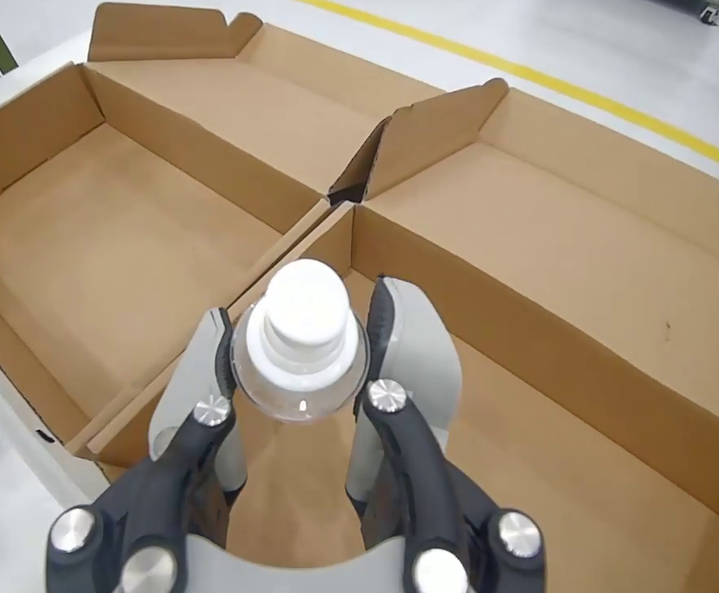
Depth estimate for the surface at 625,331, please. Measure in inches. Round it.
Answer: about 9 in
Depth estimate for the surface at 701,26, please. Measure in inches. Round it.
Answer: about 72 in
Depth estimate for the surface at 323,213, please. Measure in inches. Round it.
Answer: about 10 in
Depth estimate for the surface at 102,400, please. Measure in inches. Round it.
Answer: about 10 in
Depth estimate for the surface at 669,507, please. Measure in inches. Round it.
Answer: about 9 in
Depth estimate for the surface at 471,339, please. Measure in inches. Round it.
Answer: about 11 in
